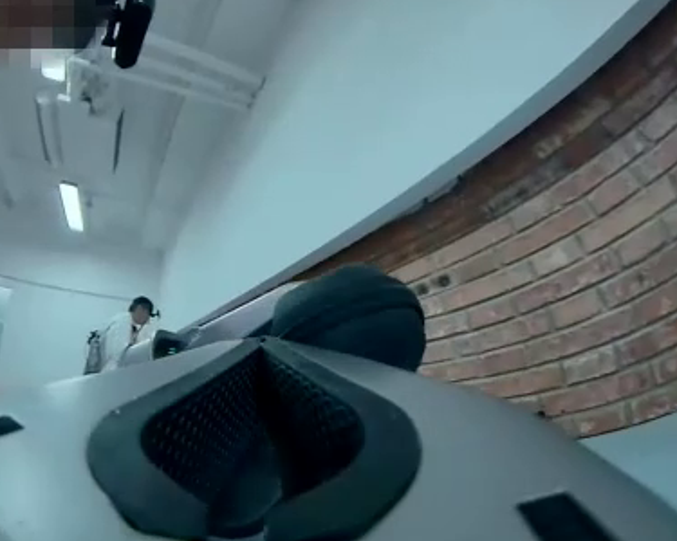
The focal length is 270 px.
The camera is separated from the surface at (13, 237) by 83.8 in.
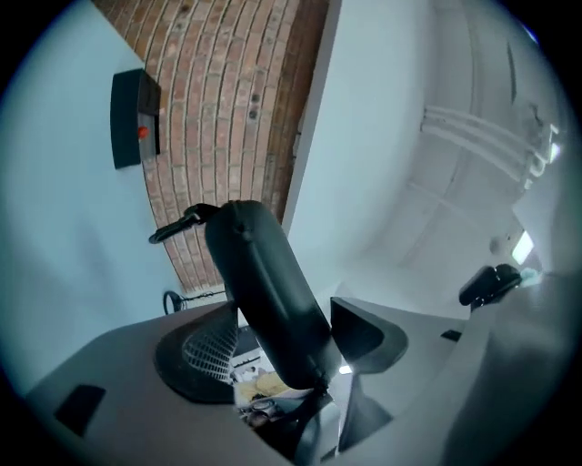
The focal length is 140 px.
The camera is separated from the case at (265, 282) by 3.5 in.
